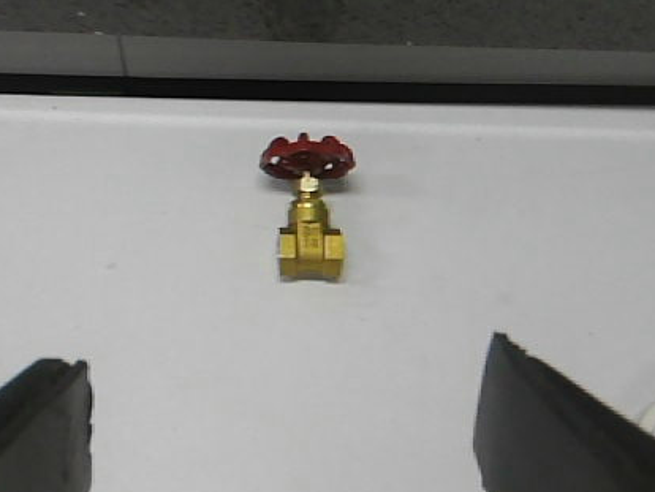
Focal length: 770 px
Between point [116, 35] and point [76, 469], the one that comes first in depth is point [76, 469].
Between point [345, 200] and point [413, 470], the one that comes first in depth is point [413, 470].
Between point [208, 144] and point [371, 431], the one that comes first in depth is point [371, 431].
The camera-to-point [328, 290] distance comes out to 41.6 centimetres.
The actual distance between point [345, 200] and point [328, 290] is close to 5.9 centimetres.
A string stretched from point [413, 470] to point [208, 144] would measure 21.7 centimetres.
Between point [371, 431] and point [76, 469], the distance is 28.4 centimetres.
